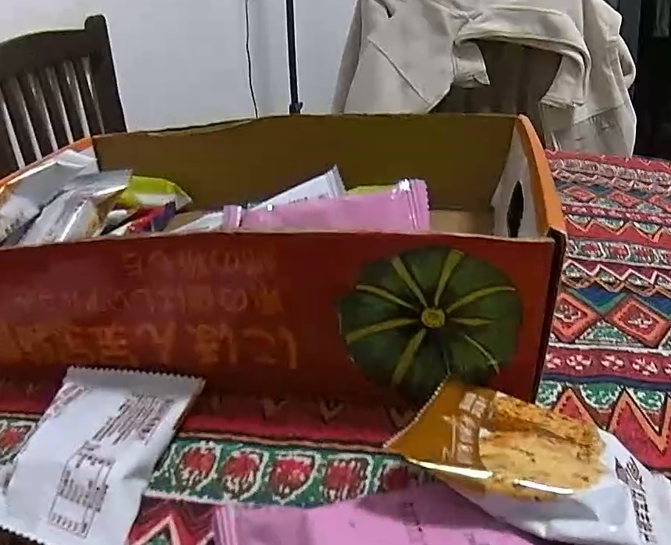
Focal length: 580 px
sensor-to-orange-and-white packet seen at (530, 466) distance	13.4 centimeters
depth reading for the orange cardboard box seen at (179, 318)	20.4 centimeters
nearer the camera, point (50, 150) or point (192, 254)	point (192, 254)
line length the orange cardboard box seen at (179, 318) to point (192, 254)	2.8 centimeters
point (159, 312) z-depth	20.4 centimeters
viewer distance to point (432, 454)	13.9 centimeters
camera depth of point (237, 398)	21.6 centimeters
